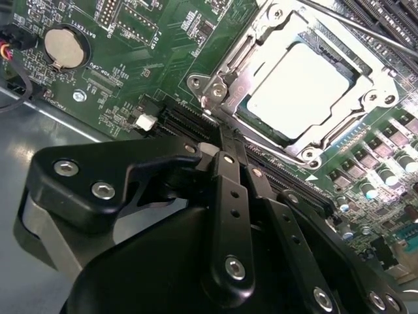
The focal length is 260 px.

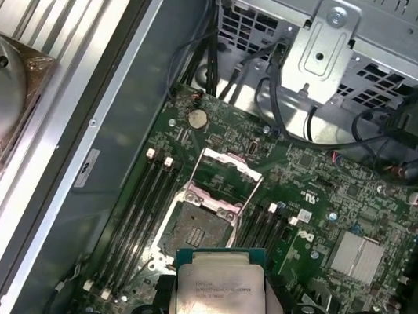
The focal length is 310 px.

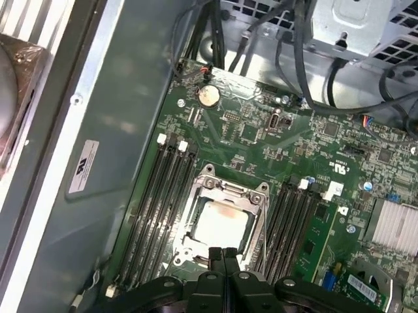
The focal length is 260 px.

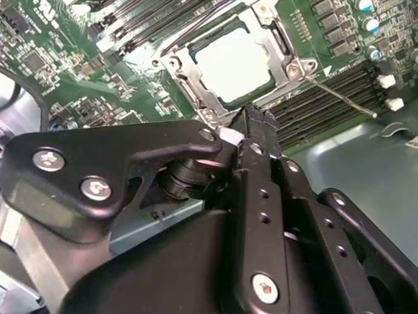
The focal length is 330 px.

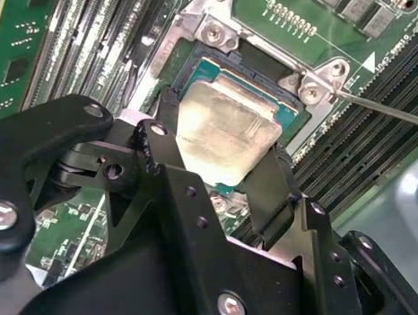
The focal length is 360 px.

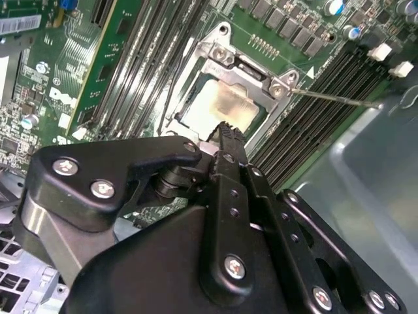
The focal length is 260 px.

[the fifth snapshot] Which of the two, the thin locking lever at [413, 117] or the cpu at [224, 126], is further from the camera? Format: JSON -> {"answer": "cpu"}
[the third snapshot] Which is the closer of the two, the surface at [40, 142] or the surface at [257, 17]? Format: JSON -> {"answer": "surface at [40, 142]"}
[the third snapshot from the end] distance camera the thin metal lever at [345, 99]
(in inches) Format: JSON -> {"answer_in": 9.3}
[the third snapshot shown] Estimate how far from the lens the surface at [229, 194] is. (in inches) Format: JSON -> {"answer_in": 9.6}
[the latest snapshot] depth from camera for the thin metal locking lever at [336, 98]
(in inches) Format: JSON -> {"answer_in": 7.1}
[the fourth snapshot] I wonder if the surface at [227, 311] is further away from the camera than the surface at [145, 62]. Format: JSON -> {"answer": false}
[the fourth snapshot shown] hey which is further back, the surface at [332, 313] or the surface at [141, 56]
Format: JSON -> {"answer": "surface at [141, 56]"}
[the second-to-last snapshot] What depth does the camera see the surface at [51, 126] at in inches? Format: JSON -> {"answer_in": 3.4}
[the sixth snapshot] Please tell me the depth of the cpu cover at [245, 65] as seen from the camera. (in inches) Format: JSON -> {"answer_in": 6.7}
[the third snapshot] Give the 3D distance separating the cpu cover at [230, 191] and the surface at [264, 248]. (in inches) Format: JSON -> {"answer_in": 2.5}
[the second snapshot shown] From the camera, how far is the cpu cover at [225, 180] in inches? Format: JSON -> {"answer_in": 13.0}
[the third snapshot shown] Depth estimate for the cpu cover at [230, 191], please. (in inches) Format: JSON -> {"answer_in": 9.6}
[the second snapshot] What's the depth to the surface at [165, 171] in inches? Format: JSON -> {"answer_in": 12.9}
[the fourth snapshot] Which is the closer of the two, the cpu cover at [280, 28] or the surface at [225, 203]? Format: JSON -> {"answer": "surface at [225, 203]"}
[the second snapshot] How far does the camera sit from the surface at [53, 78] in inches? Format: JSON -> {"answer_in": 14.3}
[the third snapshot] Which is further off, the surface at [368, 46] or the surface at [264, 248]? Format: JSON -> {"answer": "surface at [264, 248]"}
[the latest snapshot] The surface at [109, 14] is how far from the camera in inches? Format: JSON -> {"answer_in": 5.1}
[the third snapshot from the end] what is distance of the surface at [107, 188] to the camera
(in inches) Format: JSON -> {"answer_in": 2.9}
